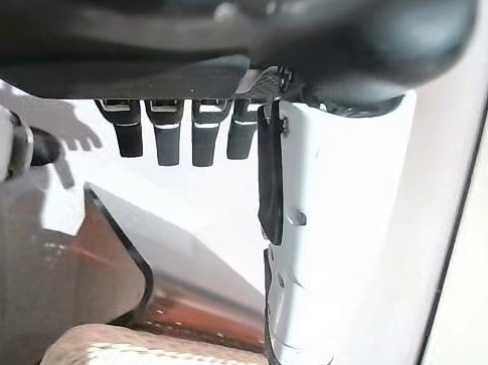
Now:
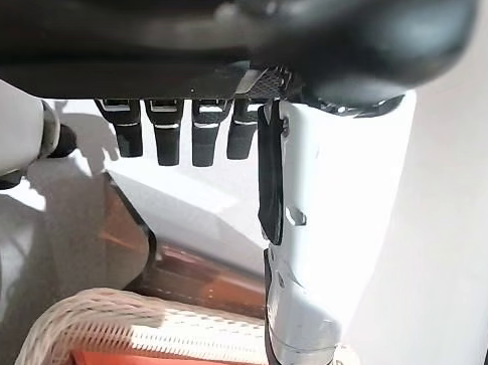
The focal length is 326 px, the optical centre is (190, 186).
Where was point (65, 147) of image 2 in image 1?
[47, 155]
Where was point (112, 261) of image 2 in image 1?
[82, 275]
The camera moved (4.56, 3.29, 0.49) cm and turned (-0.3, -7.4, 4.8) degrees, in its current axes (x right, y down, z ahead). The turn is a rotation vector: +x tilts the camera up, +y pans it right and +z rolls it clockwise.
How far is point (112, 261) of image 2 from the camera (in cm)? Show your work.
Match in image 1: (82, 275)
Lens distortion: small
Corrected for the turn = (82, 275) rotated by (0.3, 7.4, -4.8) degrees = (135, 277)
Shift in x = 135 − 112 = 23 px
Pixels from centre = 135 − 190 = -55 px
Depth = (focal length × move right − pixels from centre × move ahead) / shift = (326 × 4.56 − (-55) × 0.49) / 23 = (1486.56 − (-26.95)) / 23 = 1513.51 / 23 = 65.8 cm
